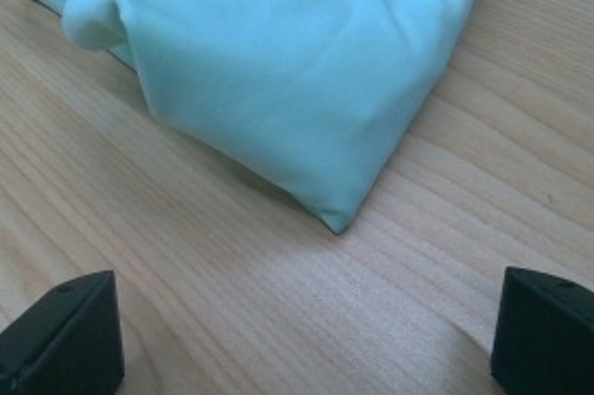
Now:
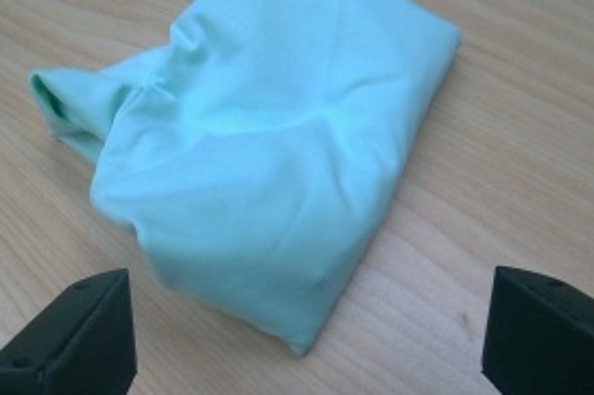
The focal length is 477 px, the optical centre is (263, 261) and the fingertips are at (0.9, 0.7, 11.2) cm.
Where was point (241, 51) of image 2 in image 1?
out of view
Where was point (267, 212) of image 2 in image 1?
[301, 23]
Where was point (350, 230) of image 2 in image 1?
[408, 66]
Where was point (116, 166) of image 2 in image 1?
out of view
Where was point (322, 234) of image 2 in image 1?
[372, 61]
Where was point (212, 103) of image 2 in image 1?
out of view
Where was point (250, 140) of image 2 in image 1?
out of view
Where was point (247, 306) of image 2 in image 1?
[270, 142]
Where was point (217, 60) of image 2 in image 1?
out of view
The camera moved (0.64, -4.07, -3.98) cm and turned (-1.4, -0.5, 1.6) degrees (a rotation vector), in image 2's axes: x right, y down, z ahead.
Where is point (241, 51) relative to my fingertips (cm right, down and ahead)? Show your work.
Same point in image 1: out of view, so can't triangulate
Depth ≈ 18.0 cm
Right of the camera = (x - centre x) · depth / focal length = (241 - 263) · 18.0 / 477 = -0.8 cm
Down from the camera = (y - centre y) · depth / focal length = (51 - 261) · 18.0 / 477 = -7.9 cm
Offset = (right, down, depth) - fingertips = (-0.8, -7.9, 18.0) - (0.9, 0.7, 11.2) = (-1.7, -8.6, 6.8) cm
Between the fingers? no
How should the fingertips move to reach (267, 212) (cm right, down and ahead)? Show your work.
Same point in image 1: (301, 23)
Lens distortion: small
With the camera's turn undone = (301, 23) rotated by (1.4, 0.5, -1.6) degrees = (299, 7)
Shift in y = 7 - 212 = -205 px
Pixels from centre = 7 - 261 = -254 px
Depth = (focal length · move down - pixels from centre · move ahead) / shift = (477 · (-4.07) - (-254) · (-3.98)) / (-205) = (-1941.39 - 1010.92) / (-205) = -2952.31 / (-205) = 14.4 cm
Right of the camera = (x - centre x) · depth / focal length = (267 - 263) · 14.4 / 477 = 0.1 cm
Down from the camera = (y - centre y) · depth / focal length = (212 - 261) · 14.4 / 477 = -1.5 cm
Offset = (right, down, depth) - fingertips = (0.1, -1.5, 14.4) - (0.9, 0.7, 11.2) = (-0.8, -2.2, 3.2) cm
Between the fingers? no
